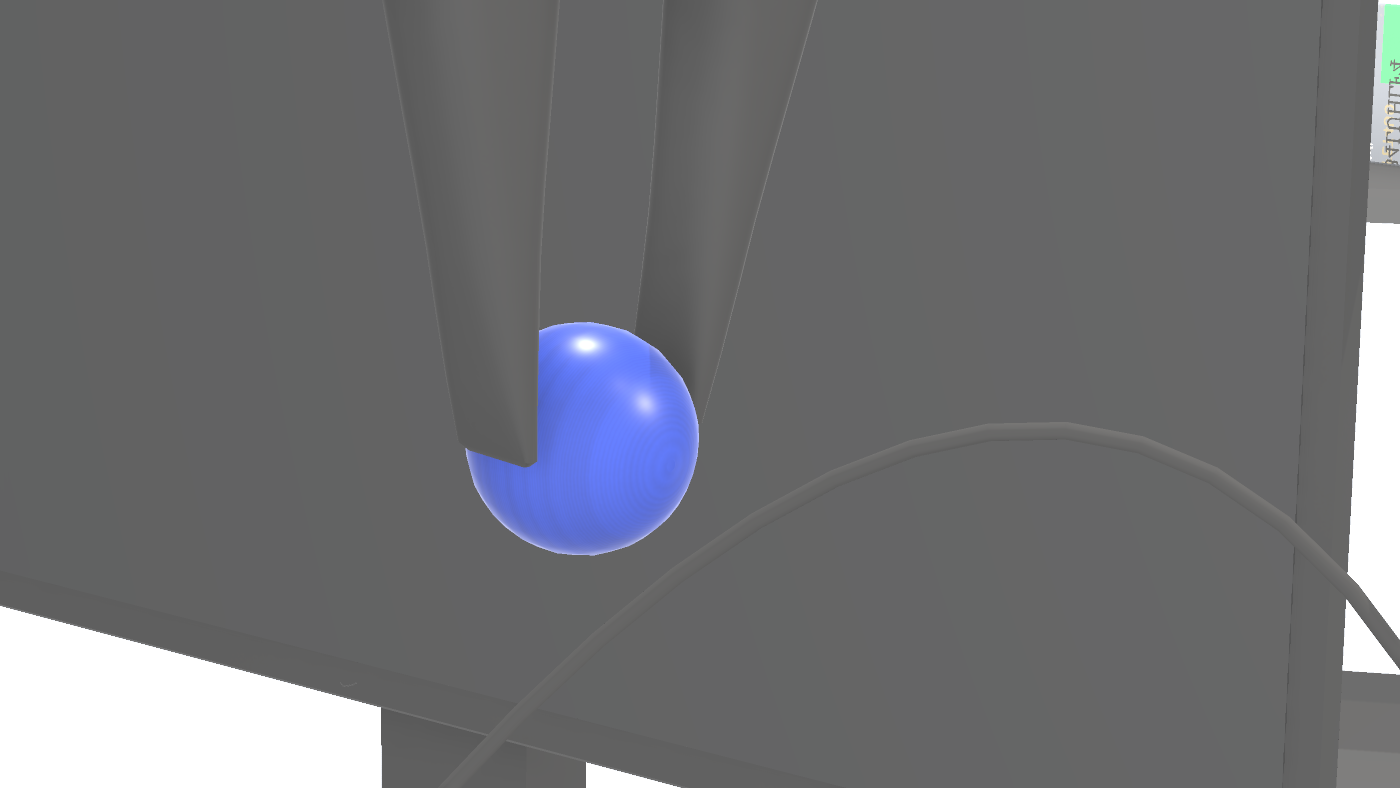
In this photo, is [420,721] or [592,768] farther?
[592,768]

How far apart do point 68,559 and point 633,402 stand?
19.27 inches

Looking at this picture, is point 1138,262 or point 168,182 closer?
point 1138,262

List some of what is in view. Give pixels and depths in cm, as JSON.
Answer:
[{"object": "ball", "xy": [597, 445], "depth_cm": 55.5}]

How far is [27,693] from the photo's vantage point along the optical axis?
2828mm

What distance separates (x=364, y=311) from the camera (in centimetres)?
91.6

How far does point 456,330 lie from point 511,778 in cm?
39.2

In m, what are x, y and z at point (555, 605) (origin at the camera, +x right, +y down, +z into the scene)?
(-0.038, 0.056, 0.887)

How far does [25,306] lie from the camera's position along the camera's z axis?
1.006m

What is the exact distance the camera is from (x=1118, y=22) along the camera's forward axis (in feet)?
2.468

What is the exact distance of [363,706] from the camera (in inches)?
118.56

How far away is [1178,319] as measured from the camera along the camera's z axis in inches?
29.67

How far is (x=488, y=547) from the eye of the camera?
0.899 m

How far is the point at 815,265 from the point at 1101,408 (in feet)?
0.282

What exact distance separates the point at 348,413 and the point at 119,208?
0.104 metres

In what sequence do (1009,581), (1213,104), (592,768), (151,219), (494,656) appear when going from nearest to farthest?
(1213,104) → (1009,581) → (494,656) → (151,219) → (592,768)

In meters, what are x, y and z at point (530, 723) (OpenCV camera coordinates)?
(-0.045, 0.088, 0.900)

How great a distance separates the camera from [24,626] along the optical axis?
9.240ft
